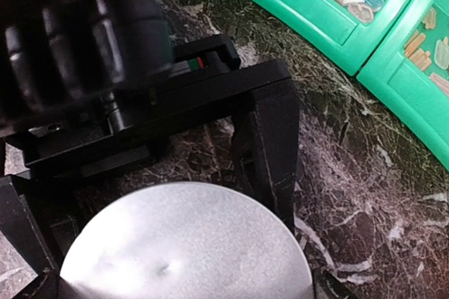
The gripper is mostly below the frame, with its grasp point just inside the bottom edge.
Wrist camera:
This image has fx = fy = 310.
### how far left or right do the fingers have to go to be in line with the green bin seen at 423,118
Answer in centimeters.
Right: 13 centimetres.

